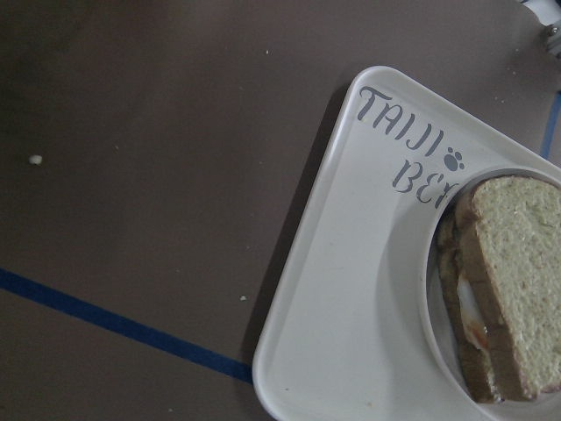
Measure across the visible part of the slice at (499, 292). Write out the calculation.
Physical size ≈ 15.7 cm
Opposite edges: (499, 177), (499, 399)
Size in the image = 399 - 177 = 222 px
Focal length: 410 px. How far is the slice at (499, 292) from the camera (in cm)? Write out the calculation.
Depth = focal length * physical size / size in the image = 410 * 15.7 / 222 = 29.0 cm
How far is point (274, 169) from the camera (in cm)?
28.5
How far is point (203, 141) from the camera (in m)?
0.27
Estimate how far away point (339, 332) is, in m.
0.28
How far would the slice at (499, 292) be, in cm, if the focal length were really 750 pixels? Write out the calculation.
Depth = focal length * physical size / size in the image = 750 * 15.7 / 222 = 53.0 cm
